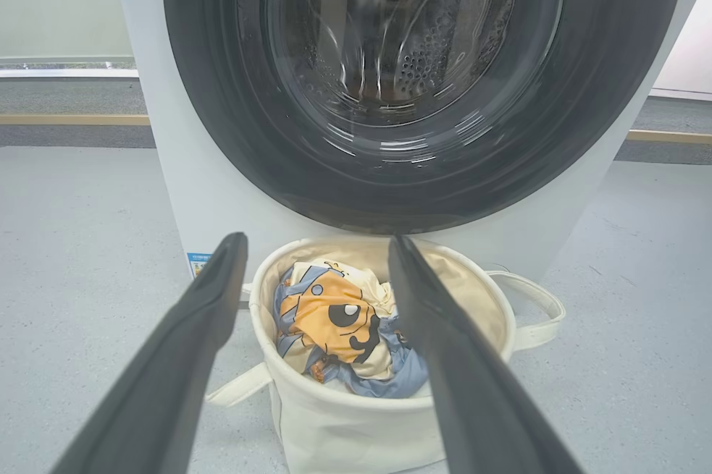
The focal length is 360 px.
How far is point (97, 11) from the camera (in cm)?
111.7
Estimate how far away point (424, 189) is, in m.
0.452
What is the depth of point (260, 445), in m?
0.482
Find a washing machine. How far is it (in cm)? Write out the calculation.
Position in the image: (395, 92)
Opposite edges: (149, 116), (636, 116)
Size in pixels = 636 - 149 = 487 px
Real size ≈ 59.3 cm
Distance from the camera = focal length · real size / size in pixels = 360 · 59.3 / 487 = 43.8 cm
